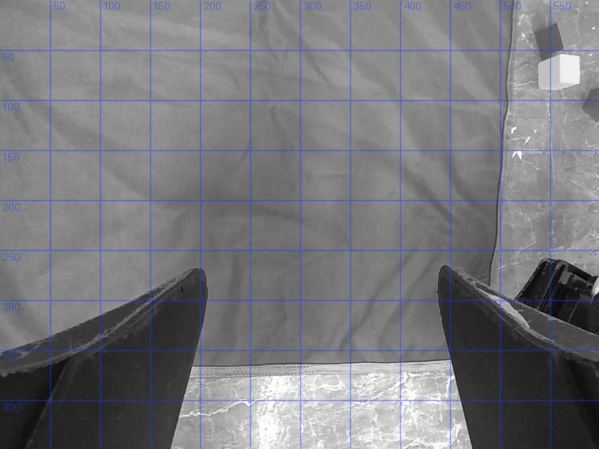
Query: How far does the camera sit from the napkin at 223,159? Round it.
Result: approximately 0.30 m
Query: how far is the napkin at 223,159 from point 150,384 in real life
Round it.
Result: approximately 0.21 m
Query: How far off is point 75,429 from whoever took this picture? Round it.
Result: approximately 0.07 m
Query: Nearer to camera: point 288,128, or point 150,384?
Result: point 150,384
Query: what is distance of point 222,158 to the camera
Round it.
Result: approximately 0.30 m
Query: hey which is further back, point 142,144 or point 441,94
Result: point 441,94
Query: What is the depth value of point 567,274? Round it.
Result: approximately 0.26 m
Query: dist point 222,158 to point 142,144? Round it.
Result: approximately 0.05 m
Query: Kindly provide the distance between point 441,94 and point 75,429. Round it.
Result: approximately 0.35 m
